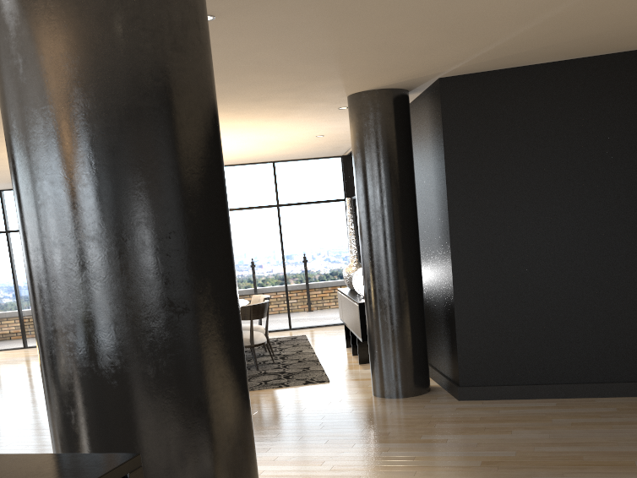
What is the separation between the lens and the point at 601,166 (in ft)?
19.6

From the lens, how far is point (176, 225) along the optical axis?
3.11 meters

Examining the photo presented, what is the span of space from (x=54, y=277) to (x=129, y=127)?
657 millimetres

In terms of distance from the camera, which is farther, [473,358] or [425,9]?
[473,358]

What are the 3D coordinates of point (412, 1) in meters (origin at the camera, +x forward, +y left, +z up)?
(4.16, -0.50, 1.25)

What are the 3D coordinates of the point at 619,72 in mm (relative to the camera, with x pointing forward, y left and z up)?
(5932, -2338, 1283)

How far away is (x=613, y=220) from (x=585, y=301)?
2.22 ft

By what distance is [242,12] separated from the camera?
13.5 ft

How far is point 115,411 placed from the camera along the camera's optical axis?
9.80 ft

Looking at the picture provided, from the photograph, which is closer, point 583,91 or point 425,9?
point 425,9

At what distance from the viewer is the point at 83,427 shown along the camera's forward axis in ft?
9.81

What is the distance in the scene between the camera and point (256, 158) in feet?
37.9

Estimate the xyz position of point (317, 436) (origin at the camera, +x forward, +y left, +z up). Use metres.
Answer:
(5.67, 0.01, -1.53)

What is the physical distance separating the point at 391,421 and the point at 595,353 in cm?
179

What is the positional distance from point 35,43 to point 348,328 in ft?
22.4

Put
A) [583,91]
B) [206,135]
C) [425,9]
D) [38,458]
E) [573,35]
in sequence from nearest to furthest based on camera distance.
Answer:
[38,458] → [206,135] → [425,9] → [573,35] → [583,91]

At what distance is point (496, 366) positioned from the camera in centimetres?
628

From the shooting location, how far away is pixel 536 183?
6.14m

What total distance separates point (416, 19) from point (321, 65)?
1155 mm

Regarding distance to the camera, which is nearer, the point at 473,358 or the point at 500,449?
the point at 500,449

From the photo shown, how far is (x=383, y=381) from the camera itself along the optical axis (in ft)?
22.1

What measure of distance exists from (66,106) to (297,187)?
933 centimetres

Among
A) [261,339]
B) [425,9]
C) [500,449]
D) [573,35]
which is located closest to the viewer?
[425,9]
